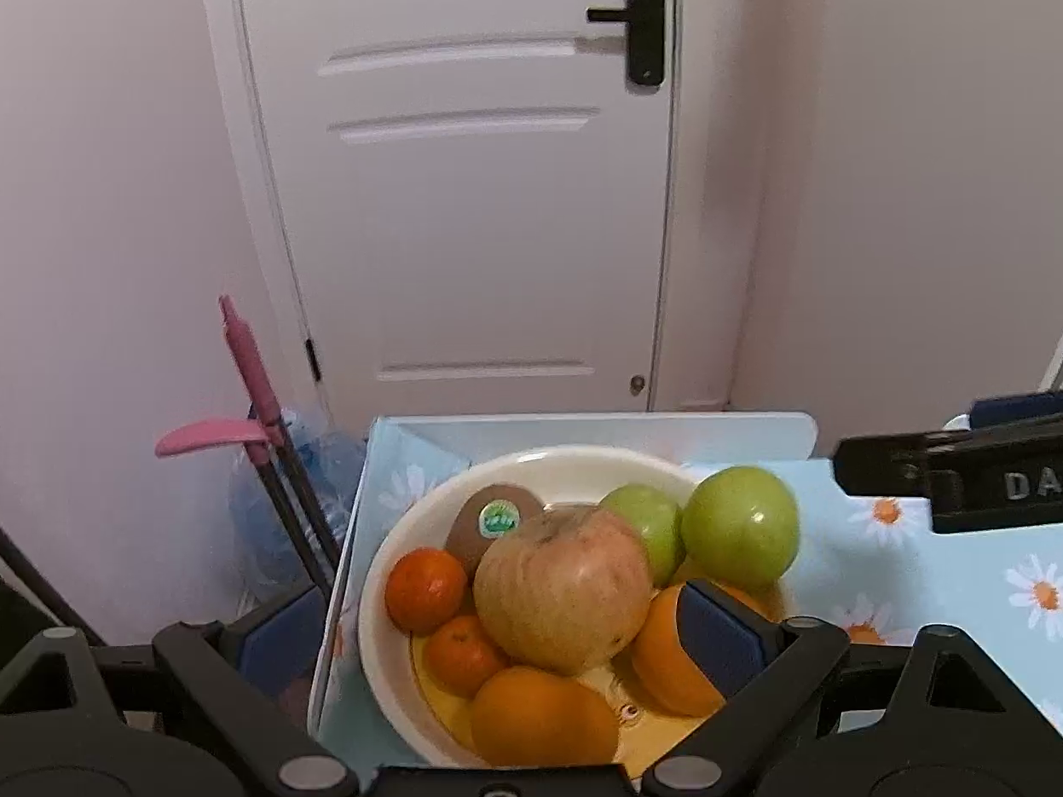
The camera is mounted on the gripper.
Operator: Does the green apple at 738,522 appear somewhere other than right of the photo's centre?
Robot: No
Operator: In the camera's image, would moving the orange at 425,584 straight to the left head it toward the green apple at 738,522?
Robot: No
